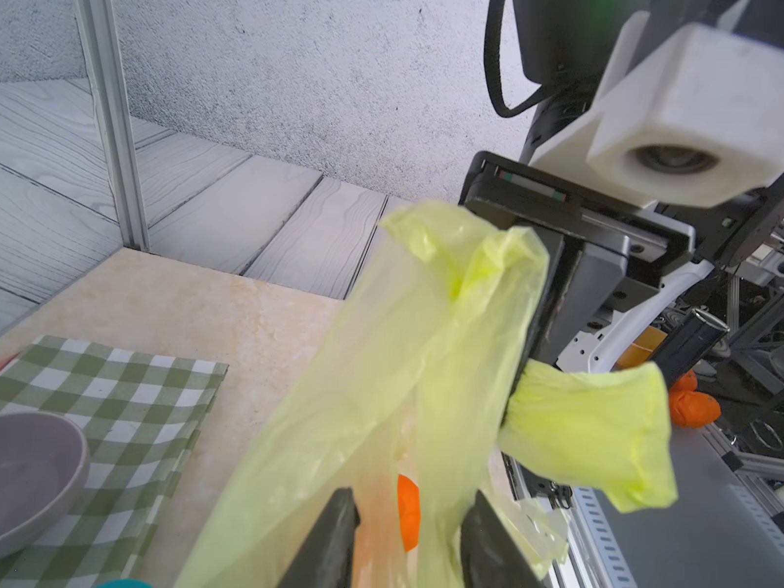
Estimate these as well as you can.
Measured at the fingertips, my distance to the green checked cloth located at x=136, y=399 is 17 in.
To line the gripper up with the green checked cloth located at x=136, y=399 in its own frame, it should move 12 in to the left and 7 in down.
